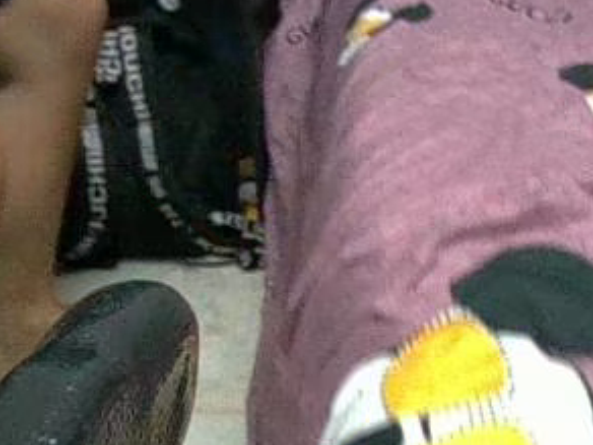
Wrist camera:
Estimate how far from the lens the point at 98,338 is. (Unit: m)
About 0.082 meters
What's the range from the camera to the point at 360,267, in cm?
About 53.6 centimeters
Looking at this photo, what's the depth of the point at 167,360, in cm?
About 9.1 centimeters
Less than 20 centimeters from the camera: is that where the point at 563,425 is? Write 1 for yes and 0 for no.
0
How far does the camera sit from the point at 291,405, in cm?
About 57.2 centimeters
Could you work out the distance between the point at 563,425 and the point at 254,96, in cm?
About 93.3 centimeters
